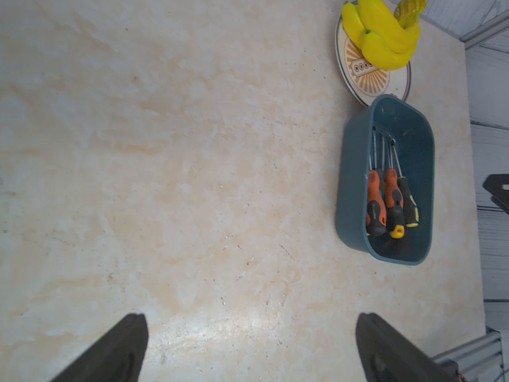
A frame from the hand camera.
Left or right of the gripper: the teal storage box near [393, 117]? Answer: right
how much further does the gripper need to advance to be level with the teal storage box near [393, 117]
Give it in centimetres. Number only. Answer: 35.6
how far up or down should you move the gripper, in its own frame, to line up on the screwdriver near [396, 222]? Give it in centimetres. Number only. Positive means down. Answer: 12.3
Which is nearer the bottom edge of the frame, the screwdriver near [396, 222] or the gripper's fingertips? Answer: the gripper's fingertips
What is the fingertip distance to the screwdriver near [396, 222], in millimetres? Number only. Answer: 370
